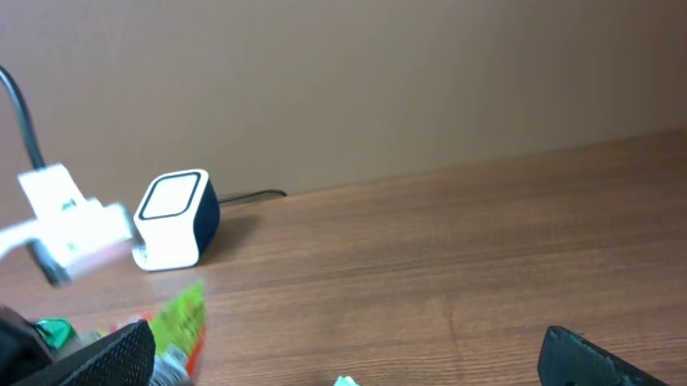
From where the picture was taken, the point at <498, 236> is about forty-four centimetres away.
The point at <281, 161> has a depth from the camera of sixty-three centimetres.
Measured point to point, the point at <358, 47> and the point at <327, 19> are five centimetres apart.
